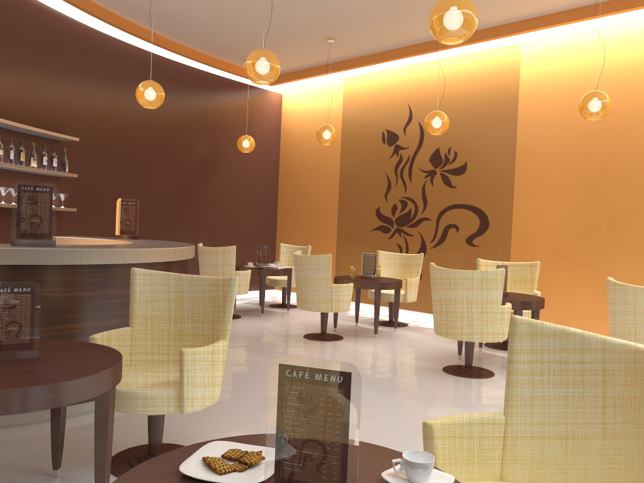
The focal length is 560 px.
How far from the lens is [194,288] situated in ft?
10.8

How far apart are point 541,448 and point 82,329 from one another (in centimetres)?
287

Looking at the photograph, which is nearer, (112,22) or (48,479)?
(48,479)

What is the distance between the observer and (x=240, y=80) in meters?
9.94

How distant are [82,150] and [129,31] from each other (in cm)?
178

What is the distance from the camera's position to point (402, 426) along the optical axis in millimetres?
3713

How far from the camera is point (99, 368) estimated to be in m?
2.29

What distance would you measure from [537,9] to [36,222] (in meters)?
5.93

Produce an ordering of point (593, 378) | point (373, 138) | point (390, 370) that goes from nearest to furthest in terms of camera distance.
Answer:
point (593, 378)
point (390, 370)
point (373, 138)

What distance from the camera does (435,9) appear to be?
342 centimetres

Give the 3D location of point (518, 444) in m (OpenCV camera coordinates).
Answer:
(0.67, 0.69, 1.91)

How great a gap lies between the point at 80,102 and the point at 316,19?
3.24m

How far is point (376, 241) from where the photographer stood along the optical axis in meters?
8.99

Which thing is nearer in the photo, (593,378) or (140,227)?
(593,378)

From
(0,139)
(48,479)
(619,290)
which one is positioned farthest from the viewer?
(0,139)

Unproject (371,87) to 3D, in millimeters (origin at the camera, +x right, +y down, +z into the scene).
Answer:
(800, -2510, 9103)

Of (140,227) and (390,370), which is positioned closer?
(390,370)

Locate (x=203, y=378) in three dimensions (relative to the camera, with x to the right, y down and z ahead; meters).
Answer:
(-0.59, 0.69, 2.80)

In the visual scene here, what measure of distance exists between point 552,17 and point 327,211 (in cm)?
459

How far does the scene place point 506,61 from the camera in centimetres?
755

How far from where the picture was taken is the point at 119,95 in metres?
7.80

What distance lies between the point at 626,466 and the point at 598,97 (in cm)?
465

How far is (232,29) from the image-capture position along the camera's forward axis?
773cm
